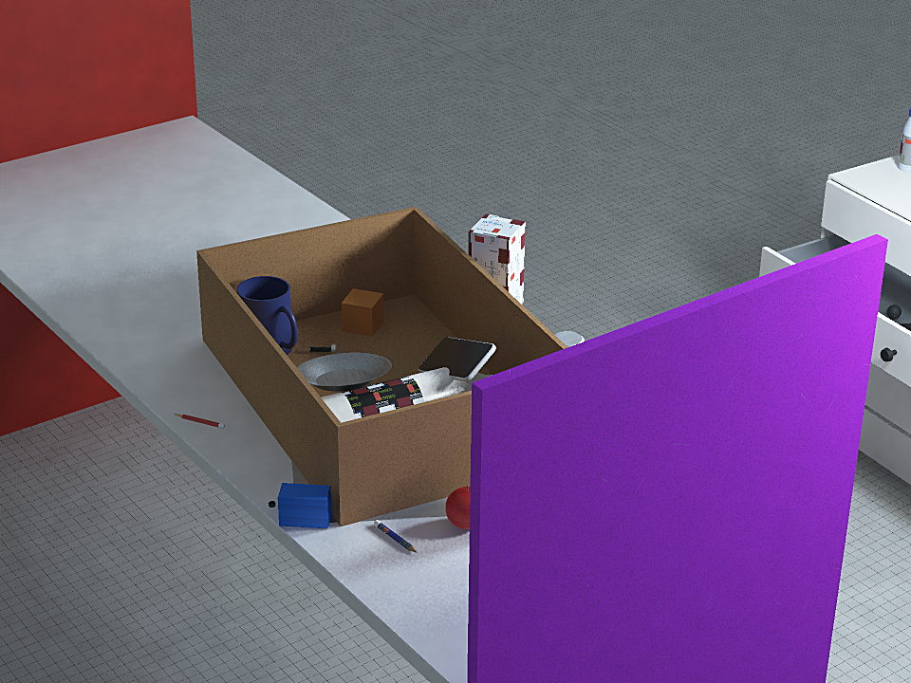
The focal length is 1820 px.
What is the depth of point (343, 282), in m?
3.158
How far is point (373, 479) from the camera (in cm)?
261.6
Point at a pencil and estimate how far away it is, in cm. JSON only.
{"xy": [394, 536], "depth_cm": 259.7}
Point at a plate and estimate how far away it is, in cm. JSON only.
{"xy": [344, 370], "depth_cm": 286.5}
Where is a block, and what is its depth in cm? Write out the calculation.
Pixel: (305, 506)
Edge pixels: (278, 504), (331, 507)
Size in pixels = sqrt((331 - 278)^2 + (507 - 504)^2) = 53 px
Actual size: about 7.5 cm
Depth = focal length * actual size / size in pixels = 1820 * 7.5 / 53 = 257.5 cm
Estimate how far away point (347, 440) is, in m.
2.563
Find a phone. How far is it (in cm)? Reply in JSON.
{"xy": [458, 358], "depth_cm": 284.6}
